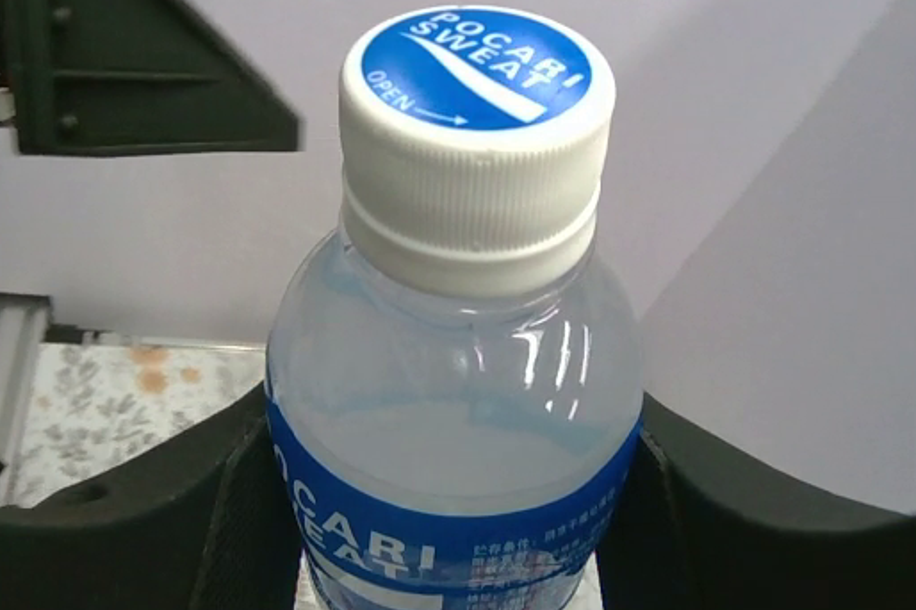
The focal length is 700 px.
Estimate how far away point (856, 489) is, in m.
0.691
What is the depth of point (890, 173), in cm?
69.3
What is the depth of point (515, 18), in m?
0.079
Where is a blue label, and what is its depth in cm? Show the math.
Pixel: (460, 68)
Opposite edges: (362, 68), (590, 68)
Size in pixels = 590 - 362 = 228 px
True size ≈ 2.4 cm
Depth = focal length · true size / size in pixels = 700 · 2.4 / 228 = 7.4 cm
